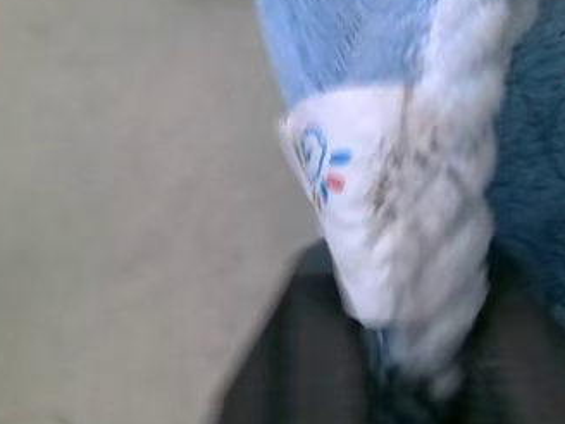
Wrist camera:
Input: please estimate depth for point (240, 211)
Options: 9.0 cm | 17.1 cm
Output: 17.1 cm
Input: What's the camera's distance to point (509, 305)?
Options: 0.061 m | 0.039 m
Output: 0.061 m
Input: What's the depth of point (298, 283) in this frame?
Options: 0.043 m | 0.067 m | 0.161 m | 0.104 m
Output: 0.067 m
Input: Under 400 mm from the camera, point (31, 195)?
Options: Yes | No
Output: Yes
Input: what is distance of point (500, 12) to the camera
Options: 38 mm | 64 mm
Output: 64 mm
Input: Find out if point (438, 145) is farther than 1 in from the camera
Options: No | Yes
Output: Yes
